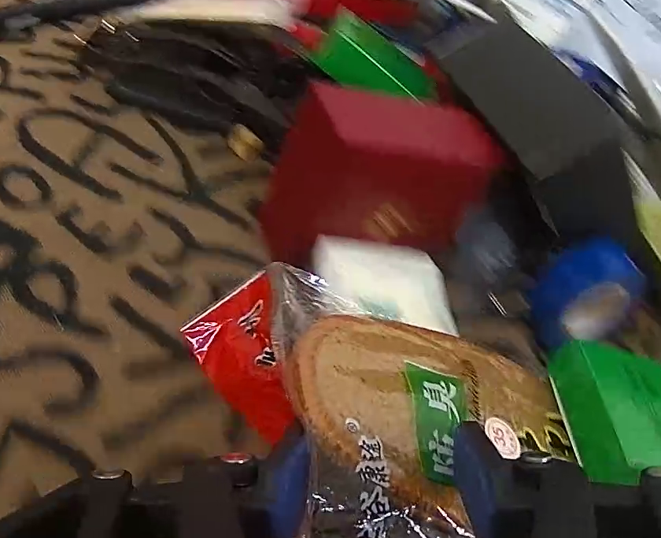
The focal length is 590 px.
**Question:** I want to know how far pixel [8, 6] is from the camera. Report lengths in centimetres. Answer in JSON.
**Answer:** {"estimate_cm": 25.6}

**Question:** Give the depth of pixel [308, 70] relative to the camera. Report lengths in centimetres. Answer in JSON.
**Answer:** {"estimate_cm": 26.8}

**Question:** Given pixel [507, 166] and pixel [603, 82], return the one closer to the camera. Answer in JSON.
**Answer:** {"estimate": "pixel [507, 166]"}

